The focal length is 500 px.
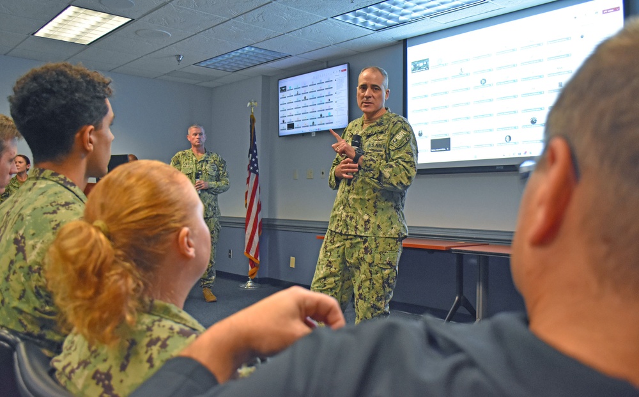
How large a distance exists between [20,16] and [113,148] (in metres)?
2.02

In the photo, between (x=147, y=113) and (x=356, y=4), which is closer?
(x=356, y=4)

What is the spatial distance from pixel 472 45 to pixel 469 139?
2.36ft

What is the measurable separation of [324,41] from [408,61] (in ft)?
2.53

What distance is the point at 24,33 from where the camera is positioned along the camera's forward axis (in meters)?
4.36

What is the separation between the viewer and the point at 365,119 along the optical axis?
109 inches

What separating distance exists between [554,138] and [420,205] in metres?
4.05

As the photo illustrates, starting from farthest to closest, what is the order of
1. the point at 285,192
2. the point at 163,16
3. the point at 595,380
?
1. the point at 285,192
2. the point at 163,16
3. the point at 595,380

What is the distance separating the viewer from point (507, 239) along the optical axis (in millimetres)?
3723

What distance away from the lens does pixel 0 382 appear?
0.81m

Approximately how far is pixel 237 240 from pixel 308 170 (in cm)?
138

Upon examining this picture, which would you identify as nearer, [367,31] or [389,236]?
[389,236]

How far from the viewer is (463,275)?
3.93 meters

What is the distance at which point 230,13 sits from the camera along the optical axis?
12.5ft

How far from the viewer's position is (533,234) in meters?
0.36

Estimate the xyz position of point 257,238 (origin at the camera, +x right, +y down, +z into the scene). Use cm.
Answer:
(-67, 44, 545)

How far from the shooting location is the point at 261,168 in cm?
586

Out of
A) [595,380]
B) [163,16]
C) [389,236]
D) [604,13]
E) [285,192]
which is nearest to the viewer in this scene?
[595,380]

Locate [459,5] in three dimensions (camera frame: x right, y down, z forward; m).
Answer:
(1.00, -1.38, 3.60)

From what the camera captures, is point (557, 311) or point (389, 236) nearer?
point (557, 311)

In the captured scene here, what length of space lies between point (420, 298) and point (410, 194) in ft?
2.96

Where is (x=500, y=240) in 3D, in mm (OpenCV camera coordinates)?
(1351, 314, 3750)

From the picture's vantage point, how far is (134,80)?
597 cm
